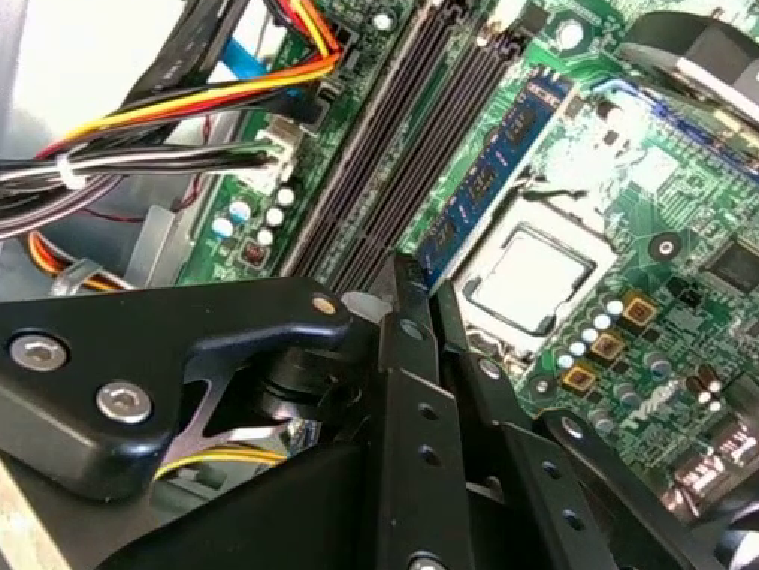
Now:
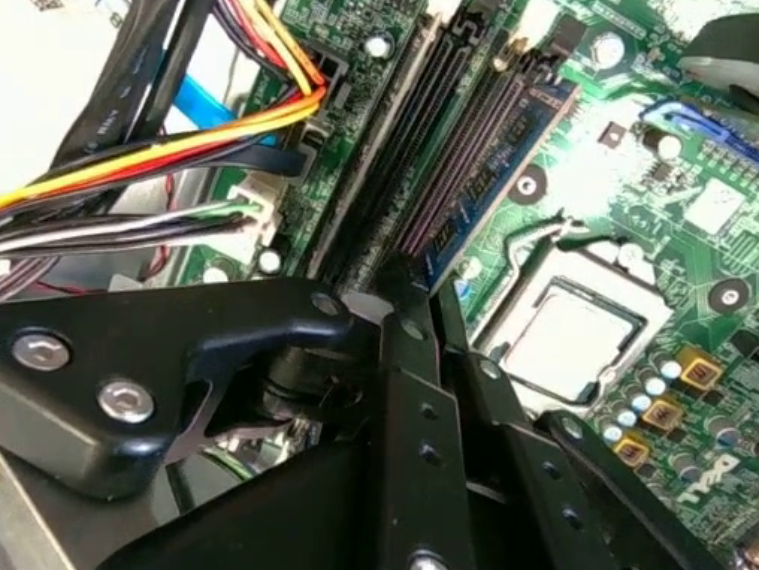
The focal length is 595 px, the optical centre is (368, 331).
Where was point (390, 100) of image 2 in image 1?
[390, 66]
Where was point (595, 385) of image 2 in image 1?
[552, 318]
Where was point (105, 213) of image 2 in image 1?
[161, 142]
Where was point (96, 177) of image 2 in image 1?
[157, 113]
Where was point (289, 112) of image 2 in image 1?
[310, 70]
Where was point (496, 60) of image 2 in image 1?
[478, 38]
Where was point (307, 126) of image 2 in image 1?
[322, 84]
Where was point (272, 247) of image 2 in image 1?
[289, 185]
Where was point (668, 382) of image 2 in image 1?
[613, 318]
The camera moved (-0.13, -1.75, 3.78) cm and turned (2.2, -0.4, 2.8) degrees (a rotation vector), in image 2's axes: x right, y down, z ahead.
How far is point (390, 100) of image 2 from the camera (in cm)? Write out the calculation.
In image 1: (390, 66)
Lens distortion: small
With the camera's turn undone = (390, 66) rotated by (-2.2, 0.4, -2.8) degrees = (382, 92)
Parallax in x = 382 - 390 = -8 px, too small to triangulate
Depth ≈ 14.9 cm
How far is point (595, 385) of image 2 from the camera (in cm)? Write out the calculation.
In image 1: (552, 318)
Lens distortion: small
With the camera's turn undone = (552, 318) rotated by (-2.2, 0.4, -2.8) degrees = (556, 332)
Parallax in y = 332 - 385 = -53 px
Pixels from centre = 332 - 331 = 1 px
Depth = (focal length × move down - pixels from centre × move ahead) / parallax = (595 × (-1.75) - 1 × 3.78) / (-53) = (-1041.25 - 3.78) / (-53) = -1045.03 / (-53) = 19.7 cm
